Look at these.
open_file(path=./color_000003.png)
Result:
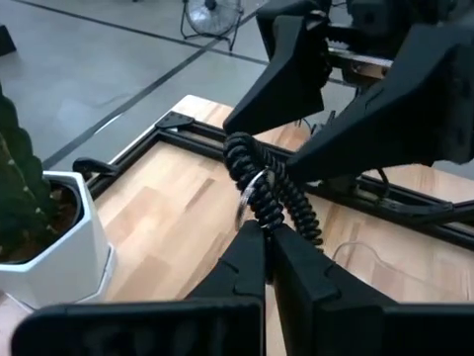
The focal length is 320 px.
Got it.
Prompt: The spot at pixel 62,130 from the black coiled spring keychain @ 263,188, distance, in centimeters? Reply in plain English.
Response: That's roughly 229.4 cm.

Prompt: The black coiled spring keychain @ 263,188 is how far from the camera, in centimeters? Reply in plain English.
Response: That's 10.6 cm.

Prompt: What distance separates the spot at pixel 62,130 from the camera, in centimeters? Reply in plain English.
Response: About 207.5 cm.

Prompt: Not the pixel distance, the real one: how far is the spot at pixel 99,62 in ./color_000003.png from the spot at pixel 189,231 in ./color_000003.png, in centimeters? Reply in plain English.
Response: My estimate is 272.2 cm.

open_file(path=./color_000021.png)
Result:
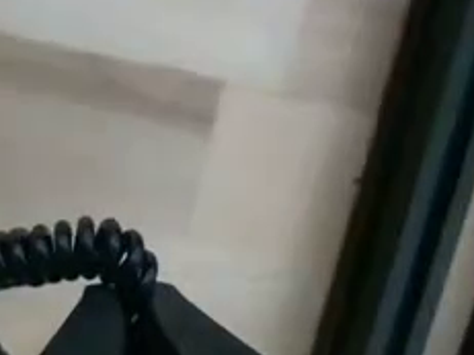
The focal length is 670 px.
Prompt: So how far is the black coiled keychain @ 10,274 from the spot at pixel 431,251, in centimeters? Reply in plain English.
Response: 13.2 cm or so.

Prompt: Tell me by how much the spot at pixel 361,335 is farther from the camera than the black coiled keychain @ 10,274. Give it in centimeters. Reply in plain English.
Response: Around 9.4 cm deeper.

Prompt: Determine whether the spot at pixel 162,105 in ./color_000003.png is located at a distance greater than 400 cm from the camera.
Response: no

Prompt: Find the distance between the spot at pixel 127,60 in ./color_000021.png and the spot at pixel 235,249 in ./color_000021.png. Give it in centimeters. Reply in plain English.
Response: 6.1 cm or so.

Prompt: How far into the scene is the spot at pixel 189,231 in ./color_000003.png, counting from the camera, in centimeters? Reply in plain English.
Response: Around 49.9 cm.

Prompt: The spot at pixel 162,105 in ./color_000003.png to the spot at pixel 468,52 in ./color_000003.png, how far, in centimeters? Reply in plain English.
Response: Roughly 236.3 cm.

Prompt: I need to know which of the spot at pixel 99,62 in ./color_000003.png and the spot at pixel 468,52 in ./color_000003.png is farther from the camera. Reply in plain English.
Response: The spot at pixel 99,62 in ./color_000003.png is the farther one.

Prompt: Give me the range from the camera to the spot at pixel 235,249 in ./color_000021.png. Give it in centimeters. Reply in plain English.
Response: It's about 19.0 cm away.

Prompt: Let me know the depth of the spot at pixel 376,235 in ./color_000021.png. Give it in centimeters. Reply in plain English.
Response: Close to 20.2 cm.

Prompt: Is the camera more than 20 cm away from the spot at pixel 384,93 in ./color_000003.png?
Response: no

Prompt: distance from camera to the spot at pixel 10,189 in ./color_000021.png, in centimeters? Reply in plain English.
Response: It's roughly 15.7 cm from the lens.

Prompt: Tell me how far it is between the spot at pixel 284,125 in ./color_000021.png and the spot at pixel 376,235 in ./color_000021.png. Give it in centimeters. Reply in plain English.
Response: Around 4.2 cm.

